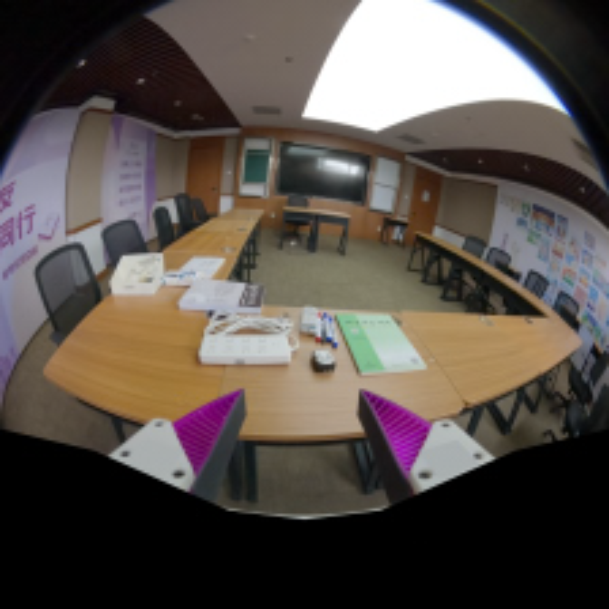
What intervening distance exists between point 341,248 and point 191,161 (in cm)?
433.6

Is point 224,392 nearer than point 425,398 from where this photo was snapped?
Yes

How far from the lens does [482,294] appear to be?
2664 mm

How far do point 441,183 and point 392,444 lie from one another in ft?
25.437

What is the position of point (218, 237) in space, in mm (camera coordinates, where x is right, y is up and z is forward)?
(-620, 474, 1596)

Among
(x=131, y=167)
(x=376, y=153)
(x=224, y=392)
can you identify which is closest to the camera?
(x=224, y=392)

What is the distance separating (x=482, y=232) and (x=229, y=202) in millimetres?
6333

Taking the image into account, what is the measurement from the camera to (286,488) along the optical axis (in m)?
0.875

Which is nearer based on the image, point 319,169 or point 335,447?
point 335,447

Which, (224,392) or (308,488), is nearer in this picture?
(224,392)

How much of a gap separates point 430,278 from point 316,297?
8.317 feet

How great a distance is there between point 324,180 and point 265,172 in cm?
145.8

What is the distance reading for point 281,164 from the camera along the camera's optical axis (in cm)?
493.3

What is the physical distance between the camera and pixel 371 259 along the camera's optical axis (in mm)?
4393

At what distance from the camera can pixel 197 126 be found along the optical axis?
3.832 metres

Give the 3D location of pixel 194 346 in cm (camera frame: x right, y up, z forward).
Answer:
(-29.0, -11.3, 57.1)

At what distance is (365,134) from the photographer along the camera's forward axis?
4175 millimetres

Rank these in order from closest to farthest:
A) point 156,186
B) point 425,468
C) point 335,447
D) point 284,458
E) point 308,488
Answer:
point 425,468 < point 308,488 < point 284,458 < point 335,447 < point 156,186

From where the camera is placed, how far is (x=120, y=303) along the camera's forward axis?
68.5 cm

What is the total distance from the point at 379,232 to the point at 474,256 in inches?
137.30

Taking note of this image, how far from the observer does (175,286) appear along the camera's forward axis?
85.4cm

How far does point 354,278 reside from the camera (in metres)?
3.337

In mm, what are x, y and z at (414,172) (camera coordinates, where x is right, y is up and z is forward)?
(3054, 3645, 5370)
